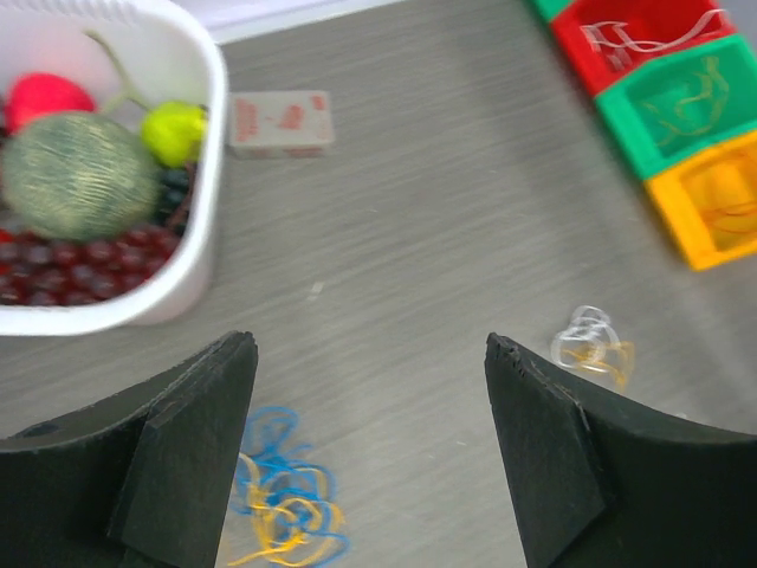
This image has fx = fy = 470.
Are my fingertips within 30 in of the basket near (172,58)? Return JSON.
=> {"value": true}
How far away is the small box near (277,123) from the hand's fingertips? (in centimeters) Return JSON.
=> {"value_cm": 41.7}
